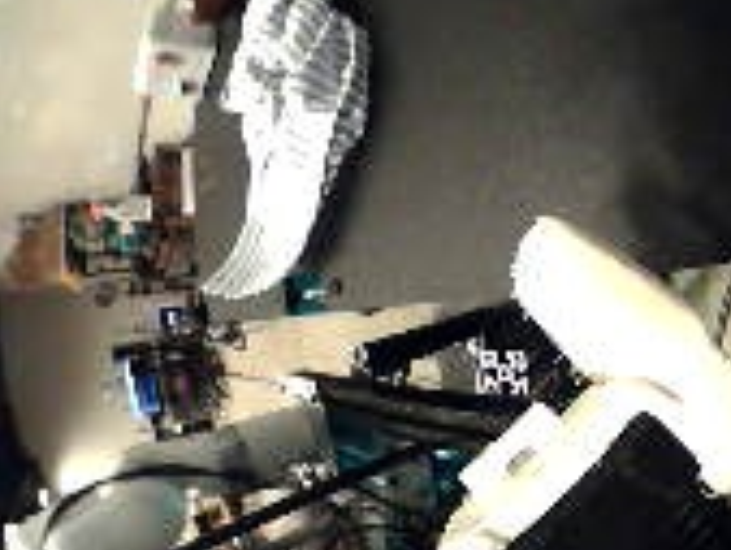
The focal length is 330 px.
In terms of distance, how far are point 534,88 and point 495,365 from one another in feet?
0.889

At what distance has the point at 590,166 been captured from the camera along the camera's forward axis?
0.422 ft

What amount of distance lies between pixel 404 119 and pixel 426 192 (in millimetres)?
60

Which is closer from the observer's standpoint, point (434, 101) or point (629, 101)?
point (629, 101)

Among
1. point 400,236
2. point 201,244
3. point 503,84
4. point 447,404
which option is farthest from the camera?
point 201,244

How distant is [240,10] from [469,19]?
611mm

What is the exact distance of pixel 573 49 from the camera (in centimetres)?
12.5

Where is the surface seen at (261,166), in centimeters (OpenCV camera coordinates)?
(-12.2, -12.4, 36.6)

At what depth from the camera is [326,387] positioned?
1.613ft

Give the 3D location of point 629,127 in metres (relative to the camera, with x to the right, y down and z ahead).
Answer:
(0.117, -0.067, 0.111)

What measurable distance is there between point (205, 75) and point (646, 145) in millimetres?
891

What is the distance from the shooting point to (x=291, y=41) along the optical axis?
8.76 inches

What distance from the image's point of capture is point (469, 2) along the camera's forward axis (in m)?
0.167

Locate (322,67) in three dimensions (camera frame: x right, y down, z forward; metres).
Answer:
(-0.037, -0.162, 0.232)

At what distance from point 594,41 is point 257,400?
3.583 m

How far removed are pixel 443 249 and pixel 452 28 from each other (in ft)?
0.491

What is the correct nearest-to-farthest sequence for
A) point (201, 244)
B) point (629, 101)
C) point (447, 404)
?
point (629, 101) < point (447, 404) < point (201, 244)

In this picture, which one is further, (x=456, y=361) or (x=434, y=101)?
(x=456, y=361)

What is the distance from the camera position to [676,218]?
10.0 cm

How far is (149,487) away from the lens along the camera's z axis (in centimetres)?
32.2

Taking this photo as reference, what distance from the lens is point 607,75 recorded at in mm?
114

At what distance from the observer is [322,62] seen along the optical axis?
23.0 centimetres

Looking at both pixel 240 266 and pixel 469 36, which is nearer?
pixel 469 36
